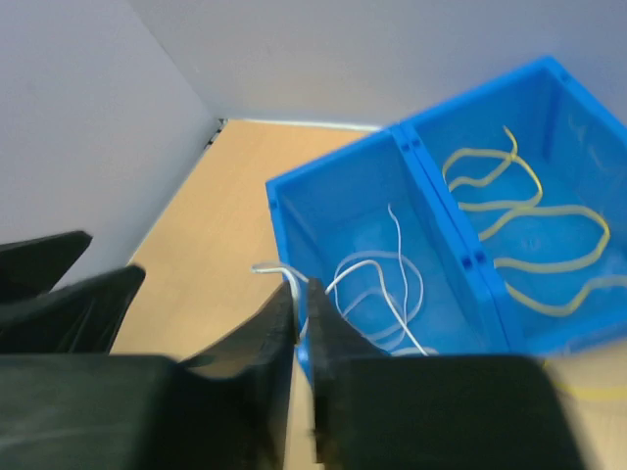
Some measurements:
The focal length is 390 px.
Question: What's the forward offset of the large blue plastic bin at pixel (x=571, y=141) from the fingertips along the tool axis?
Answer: 21.9 cm.

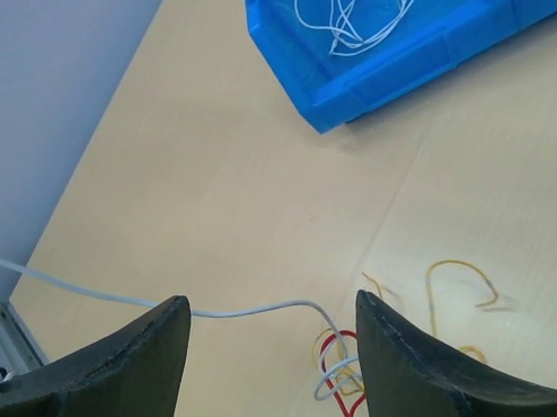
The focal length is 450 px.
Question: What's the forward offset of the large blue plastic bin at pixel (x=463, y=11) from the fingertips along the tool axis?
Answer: 20.6 cm.

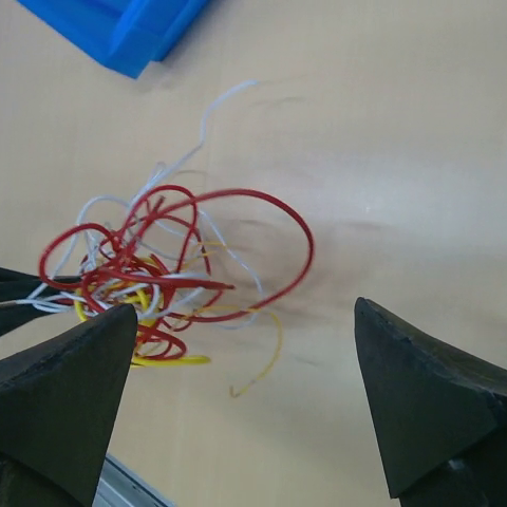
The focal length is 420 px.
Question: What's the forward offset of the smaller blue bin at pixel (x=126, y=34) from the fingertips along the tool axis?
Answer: 24.0 cm.

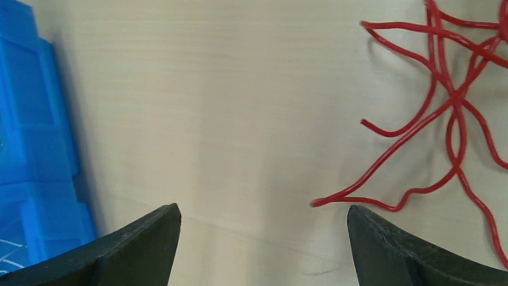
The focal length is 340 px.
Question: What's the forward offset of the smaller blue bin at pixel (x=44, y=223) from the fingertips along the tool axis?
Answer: 3.4 cm.

